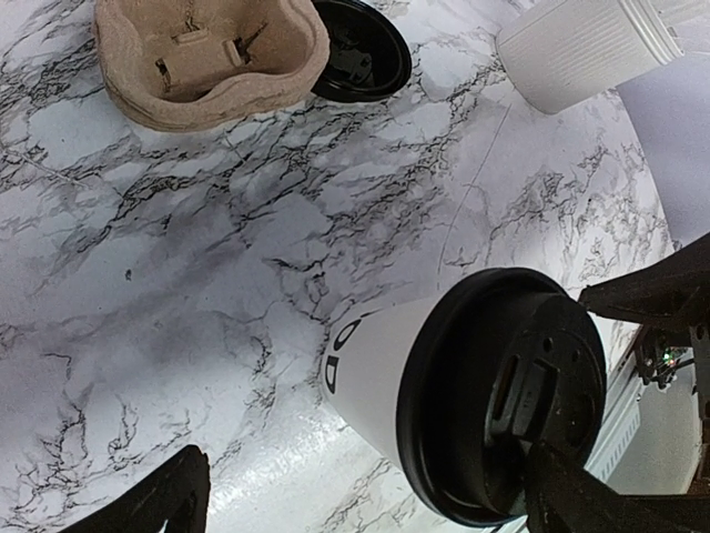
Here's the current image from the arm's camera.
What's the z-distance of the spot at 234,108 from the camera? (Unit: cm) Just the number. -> 13
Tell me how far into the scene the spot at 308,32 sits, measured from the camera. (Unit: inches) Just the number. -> 6
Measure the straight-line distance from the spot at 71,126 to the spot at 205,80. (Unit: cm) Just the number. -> 8
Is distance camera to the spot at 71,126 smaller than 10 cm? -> Nope.
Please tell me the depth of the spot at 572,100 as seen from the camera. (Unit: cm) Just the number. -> 29
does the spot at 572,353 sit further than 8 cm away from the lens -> Yep.
